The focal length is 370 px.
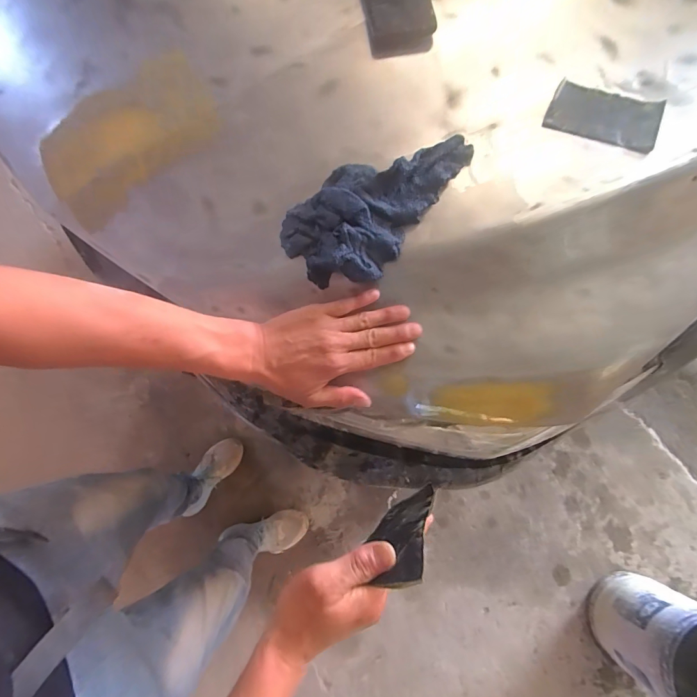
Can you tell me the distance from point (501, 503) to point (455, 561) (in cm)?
25.3

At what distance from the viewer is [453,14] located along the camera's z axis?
1.517 feet

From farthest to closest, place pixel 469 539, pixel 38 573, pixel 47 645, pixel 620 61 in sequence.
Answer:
pixel 469 539
pixel 38 573
pixel 620 61
pixel 47 645

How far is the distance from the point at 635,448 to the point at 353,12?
60.32 inches

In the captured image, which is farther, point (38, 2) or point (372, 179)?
point (38, 2)

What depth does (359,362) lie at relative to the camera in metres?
0.402

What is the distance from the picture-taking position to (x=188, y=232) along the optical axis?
1.487ft

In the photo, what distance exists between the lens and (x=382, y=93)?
442 millimetres

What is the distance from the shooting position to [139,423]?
4.652 ft

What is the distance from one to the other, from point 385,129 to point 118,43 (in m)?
0.376

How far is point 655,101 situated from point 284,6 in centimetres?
45.7

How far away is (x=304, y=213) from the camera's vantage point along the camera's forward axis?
0.424 meters

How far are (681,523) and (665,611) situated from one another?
43.6 centimetres

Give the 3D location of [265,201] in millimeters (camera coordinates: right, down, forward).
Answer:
(-98, -174, 439)

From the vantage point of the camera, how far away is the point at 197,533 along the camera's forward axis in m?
1.376

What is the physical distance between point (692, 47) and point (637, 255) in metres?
0.276

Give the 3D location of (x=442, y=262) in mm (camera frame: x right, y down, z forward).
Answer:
(103, -94, 406)

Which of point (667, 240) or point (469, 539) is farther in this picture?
point (469, 539)

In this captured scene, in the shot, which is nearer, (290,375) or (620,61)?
(290,375)

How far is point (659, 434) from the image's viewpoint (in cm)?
136.6

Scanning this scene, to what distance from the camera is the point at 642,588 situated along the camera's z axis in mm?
1120

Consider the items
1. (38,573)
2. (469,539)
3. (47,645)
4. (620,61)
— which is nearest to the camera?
(47,645)

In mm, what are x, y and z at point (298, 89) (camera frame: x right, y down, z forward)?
(-60, -312, 446)
